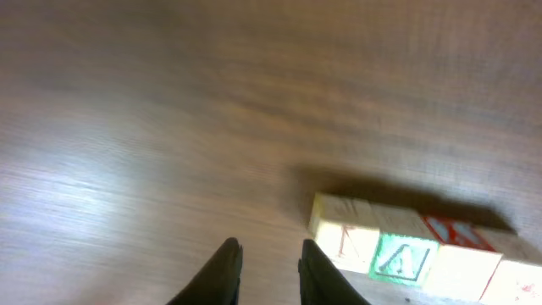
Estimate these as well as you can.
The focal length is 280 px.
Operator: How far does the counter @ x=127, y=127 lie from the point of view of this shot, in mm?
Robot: 171 millimeters.
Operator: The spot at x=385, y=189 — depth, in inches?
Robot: 6.5 inches.
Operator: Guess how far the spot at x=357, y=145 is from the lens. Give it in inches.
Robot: 6.2 inches.
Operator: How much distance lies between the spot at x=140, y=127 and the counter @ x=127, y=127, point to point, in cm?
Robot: 0.9 centimeters.
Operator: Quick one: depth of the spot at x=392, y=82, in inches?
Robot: 5.8 inches.
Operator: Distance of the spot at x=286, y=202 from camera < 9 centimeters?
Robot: No.
